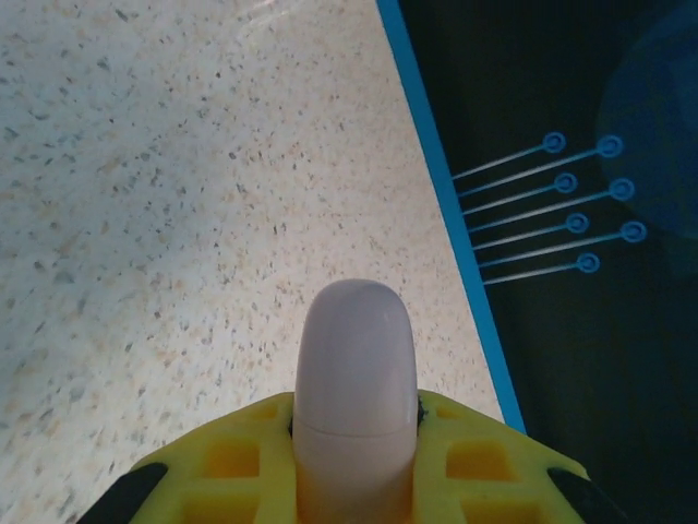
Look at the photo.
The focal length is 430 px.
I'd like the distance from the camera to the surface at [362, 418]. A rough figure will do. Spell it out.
Sixty-nine millimetres.
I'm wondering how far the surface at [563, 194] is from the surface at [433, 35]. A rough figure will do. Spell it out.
One hundred ninety-four millimetres.
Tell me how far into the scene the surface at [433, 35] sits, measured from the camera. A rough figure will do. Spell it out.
Four hundred five millimetres.
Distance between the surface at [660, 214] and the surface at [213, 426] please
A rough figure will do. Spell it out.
Three hundred eighty-three millimetres.
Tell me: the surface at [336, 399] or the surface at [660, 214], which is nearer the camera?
The surface at [336, 399].
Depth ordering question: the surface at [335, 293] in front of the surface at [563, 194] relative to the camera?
Yep.
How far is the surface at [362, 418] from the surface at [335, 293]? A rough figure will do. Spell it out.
Twenty-two millimetres.
